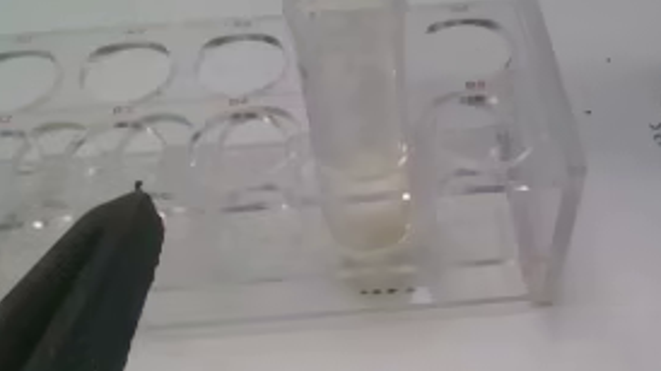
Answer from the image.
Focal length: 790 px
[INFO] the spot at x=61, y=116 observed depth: 10.4 inches.
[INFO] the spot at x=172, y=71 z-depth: 10.6 inches.
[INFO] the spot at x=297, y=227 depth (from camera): 11.1 inches.
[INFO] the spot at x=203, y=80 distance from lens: 10.5 inches.
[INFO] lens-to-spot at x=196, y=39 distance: 10.7 inches.
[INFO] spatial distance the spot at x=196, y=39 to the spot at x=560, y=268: 5.7 inches.
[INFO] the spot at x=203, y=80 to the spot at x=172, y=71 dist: 0.4 inches.
